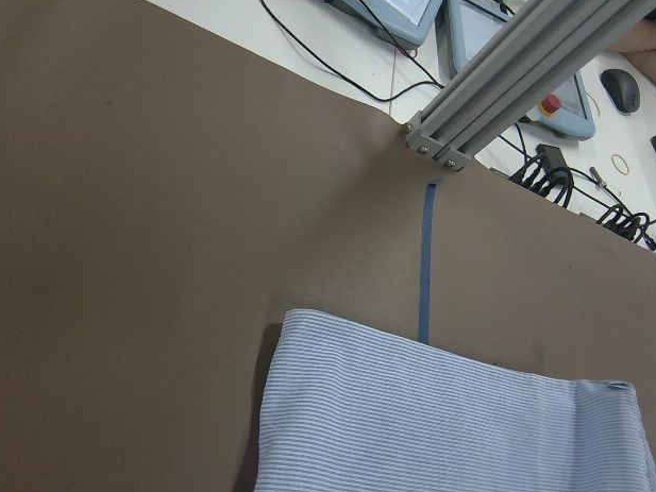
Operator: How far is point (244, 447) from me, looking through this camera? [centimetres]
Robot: Roughly 29.6 centimetres.
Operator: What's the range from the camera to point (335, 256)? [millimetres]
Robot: Depth: 386 millimetres.
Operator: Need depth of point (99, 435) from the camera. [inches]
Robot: Maybe 10.4 inches.
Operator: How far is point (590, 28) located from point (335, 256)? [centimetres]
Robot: 24.6 centimetres or so.
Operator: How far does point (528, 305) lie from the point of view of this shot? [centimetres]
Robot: Close to 46.5 centimetres.
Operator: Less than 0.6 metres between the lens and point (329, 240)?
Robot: Yes
